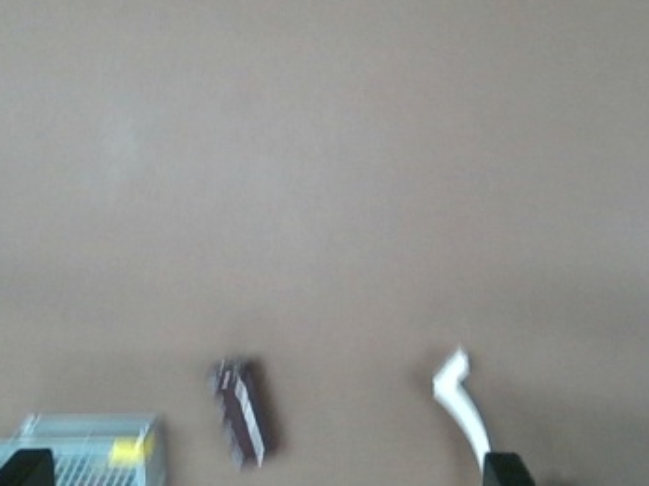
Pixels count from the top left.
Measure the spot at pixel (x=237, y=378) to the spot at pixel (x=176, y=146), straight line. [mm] The segment joining the spot at pixel (x=237, y=378) and the spot at pixel (x=176, y=146) has a length of 154 mm.
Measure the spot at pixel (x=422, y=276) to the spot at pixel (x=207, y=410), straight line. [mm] The segment joining the spot at pixel (x=422, y=276) and the spot at pixel (x=207, y=410) has a length of 163 mm.
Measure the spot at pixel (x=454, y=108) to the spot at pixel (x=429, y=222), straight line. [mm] The segment joining the spot at pixel (x=454, y=108) and the spot at pixel (x=429, y=222) has a length of 72 mm.
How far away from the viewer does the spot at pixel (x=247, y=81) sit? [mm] The camera is separated from the spot at pixel (x=247, y=81) by 460 mm.
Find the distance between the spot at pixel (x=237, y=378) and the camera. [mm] From the viewpoint of this photo, the spot at pixel (x=237, y=378) is 446 mm away.
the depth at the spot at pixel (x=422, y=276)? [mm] The z-distance from the camera to the spot at pixel (x=422, y=276) is 449 mm.
